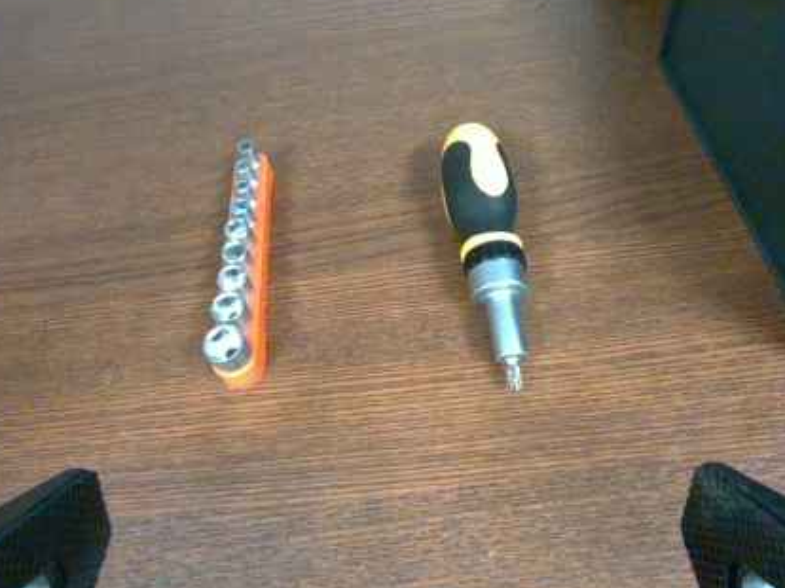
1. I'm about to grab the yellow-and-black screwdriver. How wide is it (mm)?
It measures about 23mm.
